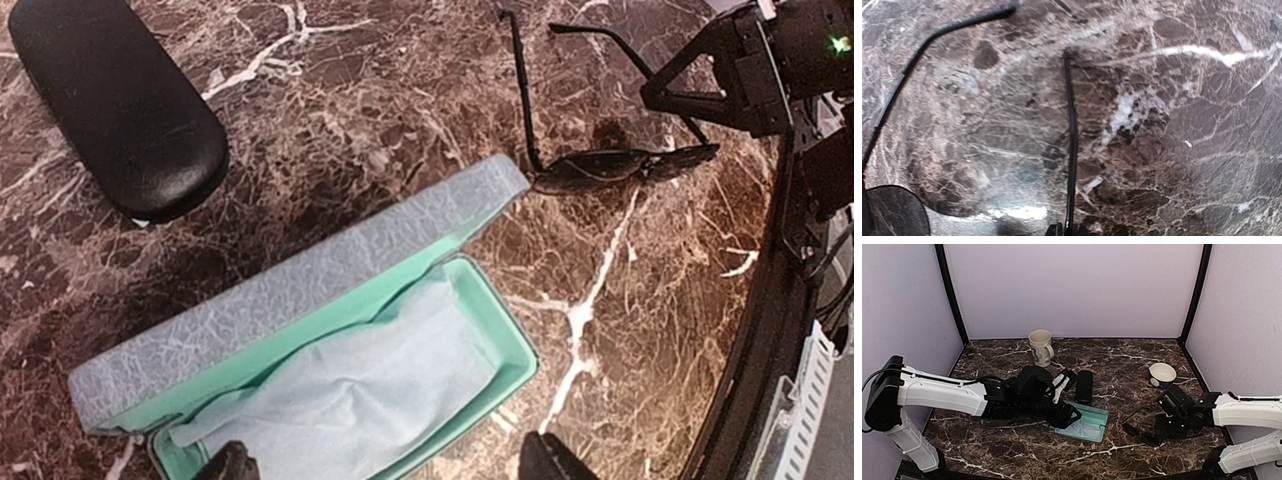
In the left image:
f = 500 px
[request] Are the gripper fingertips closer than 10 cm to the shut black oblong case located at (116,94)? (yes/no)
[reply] No.
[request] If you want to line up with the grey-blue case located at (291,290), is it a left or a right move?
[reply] Left.
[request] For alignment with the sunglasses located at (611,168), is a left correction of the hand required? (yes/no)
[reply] No.
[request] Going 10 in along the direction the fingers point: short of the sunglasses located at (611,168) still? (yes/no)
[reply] No.
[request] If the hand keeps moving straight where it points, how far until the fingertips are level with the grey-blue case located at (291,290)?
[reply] 46 mm.
